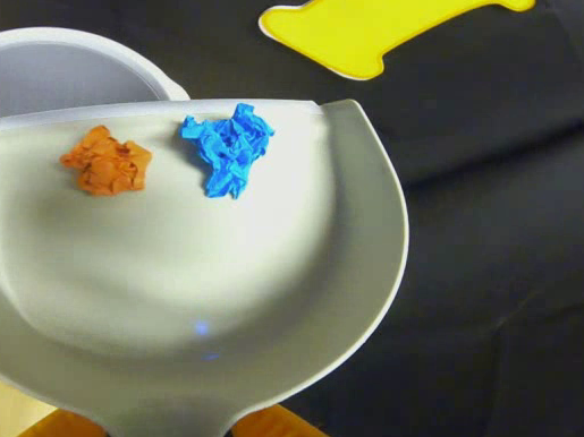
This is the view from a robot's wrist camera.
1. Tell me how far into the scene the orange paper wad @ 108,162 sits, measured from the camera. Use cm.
Approximately 14.3 cm.
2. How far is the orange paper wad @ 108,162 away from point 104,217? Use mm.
29 mm
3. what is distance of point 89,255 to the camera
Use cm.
The depth is 13.7 cm.
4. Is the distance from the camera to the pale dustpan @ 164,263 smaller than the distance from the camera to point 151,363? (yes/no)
No
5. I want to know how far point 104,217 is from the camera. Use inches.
Looks like 5.6 in.
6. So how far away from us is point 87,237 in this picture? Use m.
It's 0.138 m away.
